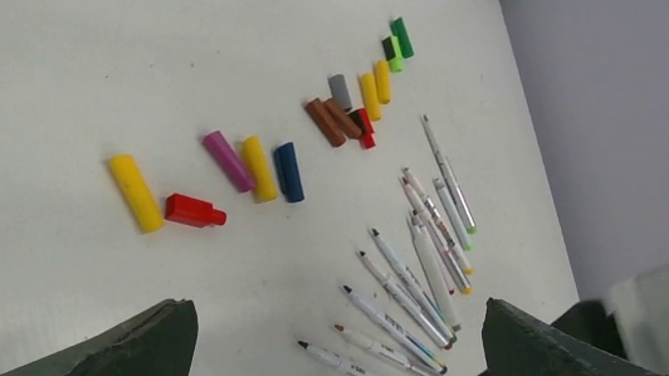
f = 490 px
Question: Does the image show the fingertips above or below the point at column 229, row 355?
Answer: above

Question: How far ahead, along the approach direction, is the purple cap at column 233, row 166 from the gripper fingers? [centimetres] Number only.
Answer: 15.2

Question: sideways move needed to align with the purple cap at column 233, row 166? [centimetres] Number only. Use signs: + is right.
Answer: -6.6

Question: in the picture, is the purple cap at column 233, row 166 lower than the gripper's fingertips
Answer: no

